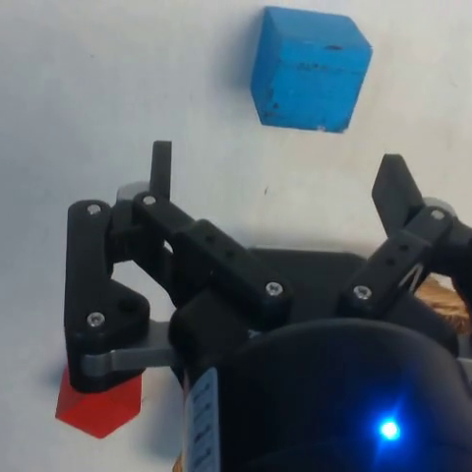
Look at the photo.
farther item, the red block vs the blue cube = The red block.
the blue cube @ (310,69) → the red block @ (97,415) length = 317 mm.
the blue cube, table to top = 50 mm.
